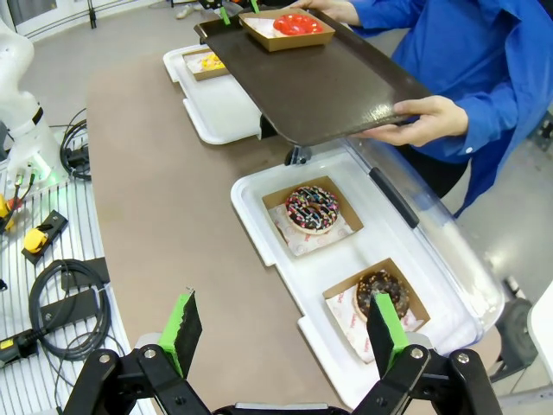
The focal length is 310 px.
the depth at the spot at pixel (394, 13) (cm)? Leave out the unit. 62.0
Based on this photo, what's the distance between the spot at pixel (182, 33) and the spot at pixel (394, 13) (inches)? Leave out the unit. 106.1
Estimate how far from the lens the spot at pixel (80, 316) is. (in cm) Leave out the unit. 54.8
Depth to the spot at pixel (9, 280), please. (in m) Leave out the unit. 0.571
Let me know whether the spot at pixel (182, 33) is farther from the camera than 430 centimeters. No.
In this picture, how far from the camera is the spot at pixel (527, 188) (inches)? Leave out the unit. 80.8
